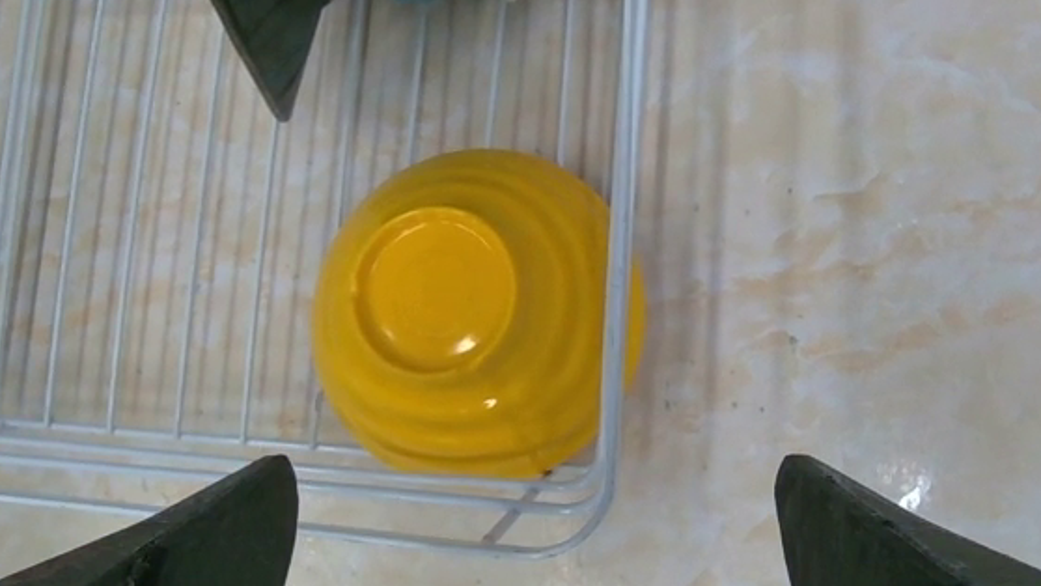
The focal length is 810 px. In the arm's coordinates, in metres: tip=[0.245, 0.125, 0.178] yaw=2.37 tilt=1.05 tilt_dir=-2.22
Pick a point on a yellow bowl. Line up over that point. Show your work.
Yellow bowl: pixel (461, 288)
Spot straight below the gripper: (632, 486)
Offset right in the picture ≈ -0.045 m
Offset up in the picture ≈ 0.061 m
Picture right, in the arm's axes = (cos(yaw), sin(yaw)) = (cos(2.37), sin(2.37)) = (-0.717, 0.697)
Picture up, in the arm's axes = (-sin(yaw), cos(yaw)) = (-0.697, -0.717)
Move = offset right × picture right + offset up × picture up = -0.045 × (-0.717, 0.697) + 0.061 × (-0.697, -0.717) = (-0.010, -0.075) m
Target = tip + move = (0.245, 0.125) + (-0.010, -0.075) = (0.235, 0.050) m
Distance to move = √((-0.010)² + (-0.075)²) = 0.076 m
Lined up to begin with (within 0.02 m)? 0.076 ≥ 0.02, so no
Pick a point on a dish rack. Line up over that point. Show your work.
Dish rack: pixel (60, 364)
Spot straight below the gripper: (632, 486)
Offset right in the picture ≈ -0.258 m
Offset up in the picture ≈ 0.053 m
Picture right, in the arm's axes = (cos(yaw), sin(yaw)) = (cos(2.37), sin(2.37)) = (-0.717, 0.697)
Picture up, in the arm's axes = (-sin(yaw), cos(yaw)) = (-0.697, -0.717)
Move = offset right × picture right + offset up × picture up = -0.258 × (-0.717, 0.697) + 0.053 × (-0.697, -0.717) = (0.148, -0.218) m
Target = tip + move = (0.245, 0.125) + (0.148, -0.218) = (0.393, -0.093) m
Distance to move = √(0.148² + (-0.218)²) = 0.263 m
Lined up to begin with (within 0.02 m)? 0.263 ≥ 0.02, so no
